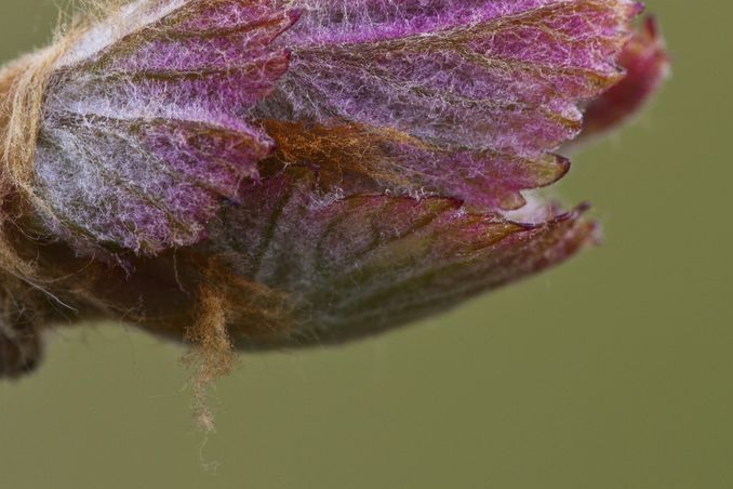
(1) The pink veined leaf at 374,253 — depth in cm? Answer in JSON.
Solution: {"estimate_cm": 6.5}
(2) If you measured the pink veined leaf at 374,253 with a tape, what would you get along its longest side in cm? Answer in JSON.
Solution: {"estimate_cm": 1.2}
